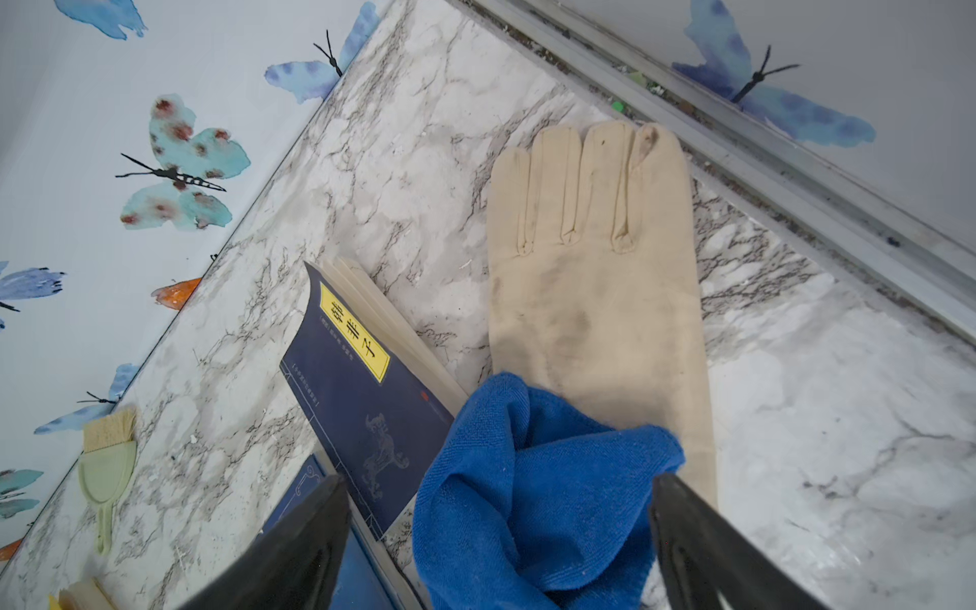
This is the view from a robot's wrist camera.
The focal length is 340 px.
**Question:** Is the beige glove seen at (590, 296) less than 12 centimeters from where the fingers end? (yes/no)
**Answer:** No.

